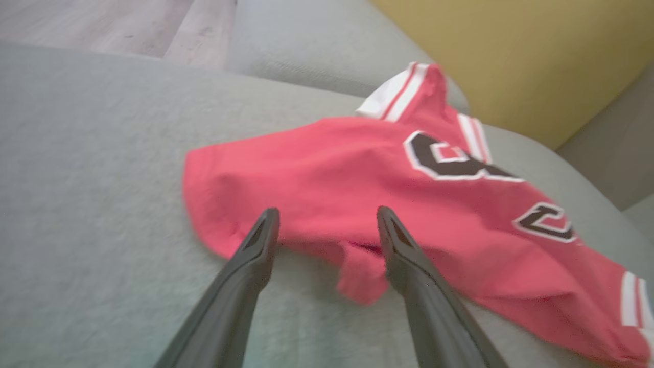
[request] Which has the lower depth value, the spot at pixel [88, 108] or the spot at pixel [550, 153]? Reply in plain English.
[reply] The spot at pixel [88, 108] and the spot at pixel [550, 153] differ in depth, and the closer of them is the spot at pixel [88, 108].
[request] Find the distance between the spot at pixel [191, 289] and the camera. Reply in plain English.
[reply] The image puts the spot at pixel [191, 289] at a depth of 117 mm.
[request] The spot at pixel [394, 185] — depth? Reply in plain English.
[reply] From the viewpoint of this photo, the spot at pixel [394, 185] is 151 mm away.
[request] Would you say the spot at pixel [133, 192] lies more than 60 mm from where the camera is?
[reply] yep
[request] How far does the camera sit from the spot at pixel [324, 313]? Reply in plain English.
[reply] The distance between the lens and the spot at pixel [324, 313] is 129 mm.
